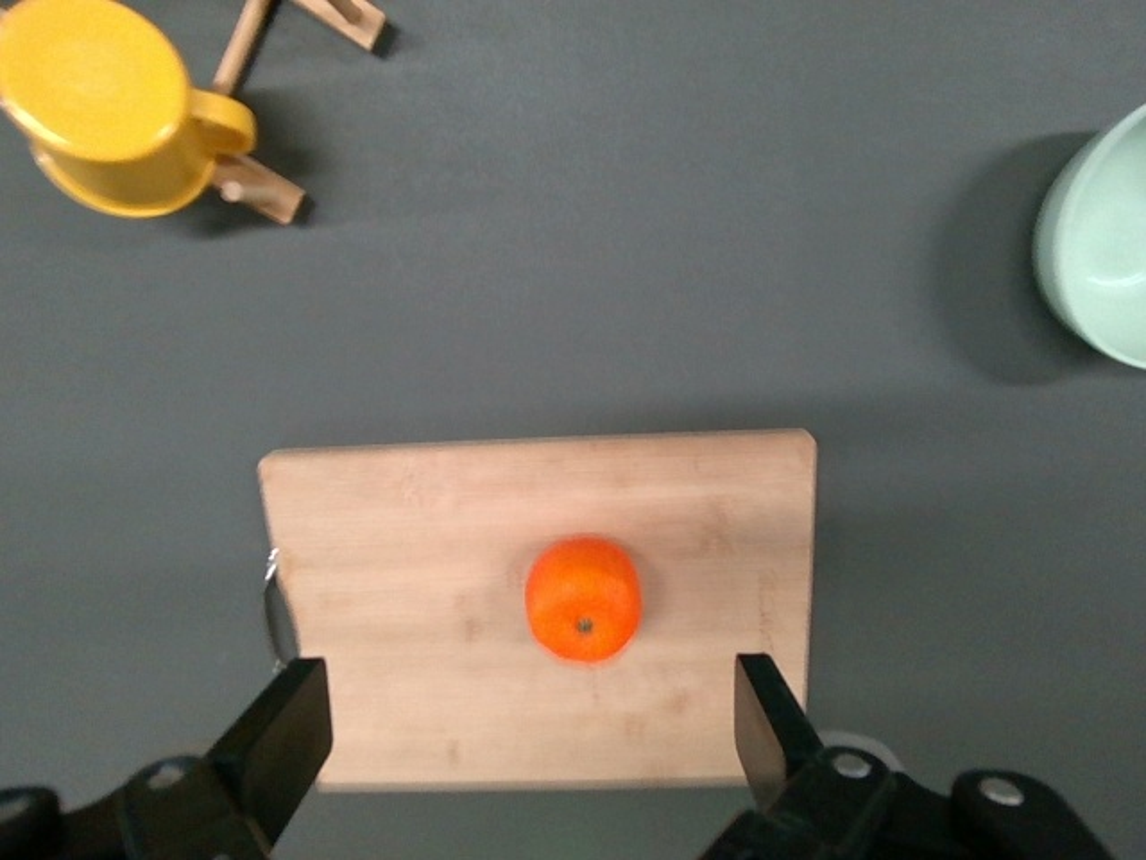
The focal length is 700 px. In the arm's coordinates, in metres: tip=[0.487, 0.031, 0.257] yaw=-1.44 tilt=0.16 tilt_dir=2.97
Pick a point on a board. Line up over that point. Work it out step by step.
Board: pixel (407, 545)
Going straight down, the gripper lands at: (580, 442)
Gap right in the image ~ -0.107 m
Gap up in the image ~ -0.065 m
Image right, in the arm's axes = (cos(yaw), sin(yaw)) = (cos(-1.44), sin(-1.44)) = (0.130, -0.991)
Image up, in the arm's axes = (-sin(yaw), cos(yaw)) = (0.991, 0.130)
Move = gap right * image right + gap up * image up = -0.107 * (0.130, -0.991) + (-0.065) * (0.991, 0.130) = (-0.078, 0.098) m
New position = tip + move = (0.487, 0.031) + (-0.078, 0.098) = (0.409, 0.129) m
Length of the move = sqrt((-0.078)**2 + 0.098**2) = 0.125 m
Lined up before the move (within 0.02 m)? 0.125 >= 0.02, so no
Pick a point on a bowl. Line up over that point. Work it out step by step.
Bowl: pixel (1093, 219)
Going straight down, the gripper lands at: (580, 442)
Gap right in the image ~ 0.276 m
Gap up in the image ~ 0.121 m
Image right, in the arm's axes = (cos(yaw), sin(yaw)) = (cos(-1.44), sin(-1.44)) = (0.130, -0.991)
Image up, in the arm's axes = (-sin(yaw), cos(yaw)) = (0.991, 0.130)
Move = gap right * image right + gap up * image up = 0.276 * (0.130, -0.991) + 0.121 * (0.991, 0.130) = (0.156, -0.258) m
New position = tip + move = (0.487, 0.031) + (0.156, -0.258) = (0.643, -0.227) m
Length of the move = sqrt(0.156**2 + (-0.258)**2) = 0.301 m
Lined up before the move (within 0.02 m)? 0.301 >= 0.02, so no
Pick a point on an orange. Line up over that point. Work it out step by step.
Orange: pixel (582, 586)
Going straight down, the gripper lands at: (580, 442)
Gap right in the image ~ 0.002 m
Gap up in the image ~ -0.067 m
Image right, in the arm's axes = (cos(yaw), sin(yaw)) = (cos(-1.44), sin(-1.44)) = (0.130, -0.991)
Image up, in the arm's axes = (-sin(yaw), cos(yaw)) = (0.991, 0.130)
Move = gap right * image right + gap up * image up = 0.002 * (0.130, -0.991) + (-0.067) * (0.991, 0.130) = (-0.066, -0.011) m
New position = tip + move = (0.487, 0.031) + (-0.066, -0.011) = (0.421, 0.020) m
Length of the move = sqrt((-0.066)**2 + (-0.011)**2) = 0.067 m
Lined up before the move (within 0.02 m)? 0.067 >= 0.02, so no
